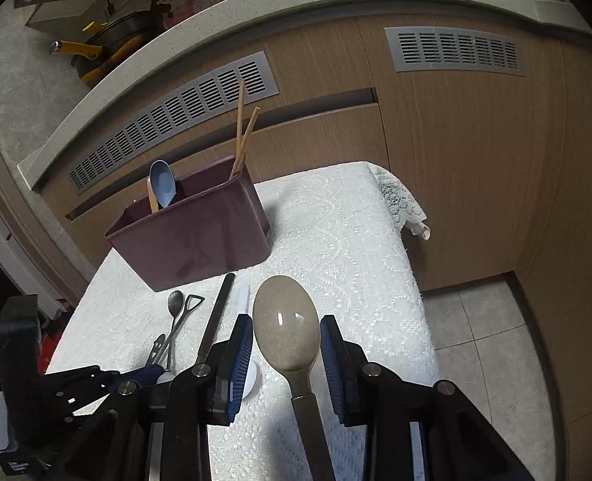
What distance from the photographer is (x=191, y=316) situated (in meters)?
0.253

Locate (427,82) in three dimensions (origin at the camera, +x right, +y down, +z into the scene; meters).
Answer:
(0.221, -0.265, 0.321)

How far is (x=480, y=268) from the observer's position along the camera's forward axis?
0.580 meters

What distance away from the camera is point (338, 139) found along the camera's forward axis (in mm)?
409

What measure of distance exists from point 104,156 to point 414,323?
640mm

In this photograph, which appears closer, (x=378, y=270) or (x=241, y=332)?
(x=241, y=332)

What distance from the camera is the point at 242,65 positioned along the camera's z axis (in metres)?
0.331

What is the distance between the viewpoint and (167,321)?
256 mm

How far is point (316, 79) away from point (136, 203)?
32.8 centimetres

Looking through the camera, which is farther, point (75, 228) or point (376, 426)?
point (75, 228)

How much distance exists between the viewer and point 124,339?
0.250m

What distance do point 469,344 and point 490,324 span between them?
10.7 cm

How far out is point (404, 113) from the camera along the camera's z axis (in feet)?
1.194

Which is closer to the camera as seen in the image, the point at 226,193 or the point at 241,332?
the point at 241,332

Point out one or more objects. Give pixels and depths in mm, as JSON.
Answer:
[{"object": "holder", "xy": [192, 239], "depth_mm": 256}, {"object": "grey-brown spoon", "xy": [287, 347], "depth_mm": 109}]

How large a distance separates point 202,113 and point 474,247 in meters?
0.680

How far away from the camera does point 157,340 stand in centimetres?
23.6

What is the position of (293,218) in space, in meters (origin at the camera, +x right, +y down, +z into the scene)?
(-0.003, -0.030, 0.338)
